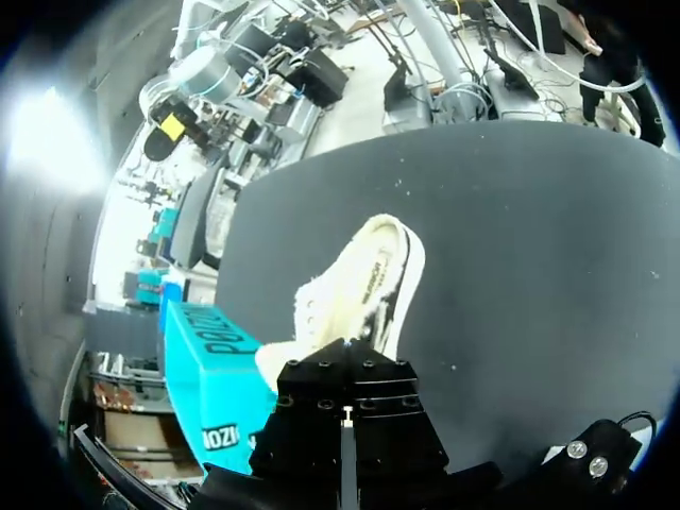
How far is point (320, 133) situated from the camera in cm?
178.0

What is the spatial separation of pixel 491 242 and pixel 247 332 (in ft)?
1.566

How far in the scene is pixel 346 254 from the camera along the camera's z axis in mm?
243

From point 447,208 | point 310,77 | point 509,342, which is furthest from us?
point 310,77

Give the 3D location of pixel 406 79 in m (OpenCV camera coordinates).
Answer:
(0.330, -0.996, 0.897)

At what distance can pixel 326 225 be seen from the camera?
0.361m

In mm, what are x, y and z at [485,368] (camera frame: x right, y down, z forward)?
(141, 109, 178)

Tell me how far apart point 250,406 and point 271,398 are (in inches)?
1.66

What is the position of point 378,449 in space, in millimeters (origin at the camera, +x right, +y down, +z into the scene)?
(10, 57, 49)

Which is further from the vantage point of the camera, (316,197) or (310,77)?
(310,77)

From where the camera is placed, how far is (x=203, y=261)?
1100 millimetres

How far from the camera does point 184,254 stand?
1105 millimetres

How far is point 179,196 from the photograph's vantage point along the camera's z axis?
216.1 centimetres

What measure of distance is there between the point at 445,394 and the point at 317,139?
2.032 meters

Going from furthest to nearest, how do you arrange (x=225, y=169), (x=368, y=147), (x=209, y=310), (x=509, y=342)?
(x=225, y=169) > (x=209, y=310) > (x=368, y=147) > (x=509, y=342)

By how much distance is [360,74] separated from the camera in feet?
5.613

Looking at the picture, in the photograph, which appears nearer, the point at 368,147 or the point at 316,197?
the point at 368,147

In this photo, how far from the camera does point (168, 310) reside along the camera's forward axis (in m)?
0.470

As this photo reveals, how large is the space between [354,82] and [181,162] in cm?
331.5

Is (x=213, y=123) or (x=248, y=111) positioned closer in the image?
(x=248, y=111)

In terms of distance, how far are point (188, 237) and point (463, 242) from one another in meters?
1.417

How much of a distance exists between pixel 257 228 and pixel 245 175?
8.361 feet

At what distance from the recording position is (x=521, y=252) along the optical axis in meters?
0.181
